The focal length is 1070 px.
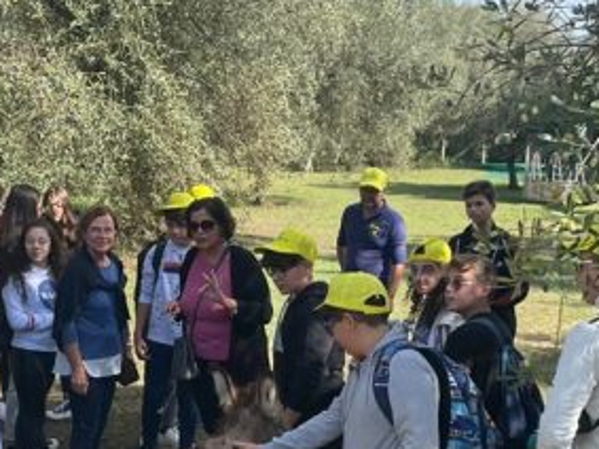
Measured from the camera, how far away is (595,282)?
4187 millimetres

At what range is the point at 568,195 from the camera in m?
3.09

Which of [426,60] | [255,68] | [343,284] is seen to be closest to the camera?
[343,284]

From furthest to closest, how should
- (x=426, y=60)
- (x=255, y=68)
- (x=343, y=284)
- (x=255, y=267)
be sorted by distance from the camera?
(x=426, y=60)
(x=255, y=68)
(x=255, y=267)
(x=343, y=284)

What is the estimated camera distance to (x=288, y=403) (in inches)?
229

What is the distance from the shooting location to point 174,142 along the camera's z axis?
13.2 m

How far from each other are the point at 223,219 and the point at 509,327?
6.16 ft

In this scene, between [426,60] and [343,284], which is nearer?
[343,284]

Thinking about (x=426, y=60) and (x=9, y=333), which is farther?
(x=426, y=60)

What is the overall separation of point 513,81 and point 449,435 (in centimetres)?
171

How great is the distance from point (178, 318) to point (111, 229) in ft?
2.42

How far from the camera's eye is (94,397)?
22.1 feet

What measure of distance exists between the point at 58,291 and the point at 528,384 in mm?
2983

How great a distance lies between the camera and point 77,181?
31.5 ft

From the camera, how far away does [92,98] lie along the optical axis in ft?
32.3

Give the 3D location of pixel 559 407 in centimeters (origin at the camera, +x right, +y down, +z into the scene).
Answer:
(98, 70, 414)

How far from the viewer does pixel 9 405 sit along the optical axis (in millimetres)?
8127

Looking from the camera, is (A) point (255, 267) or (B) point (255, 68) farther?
(B) point (255, 68)

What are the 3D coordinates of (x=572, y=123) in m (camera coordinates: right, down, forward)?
(0.86, -0.31, 3.60)

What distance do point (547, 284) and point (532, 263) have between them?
0.89ft

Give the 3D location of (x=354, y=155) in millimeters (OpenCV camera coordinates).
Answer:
(1858, -2372, 38477)

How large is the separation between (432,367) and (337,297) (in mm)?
527

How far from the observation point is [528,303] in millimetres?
15945
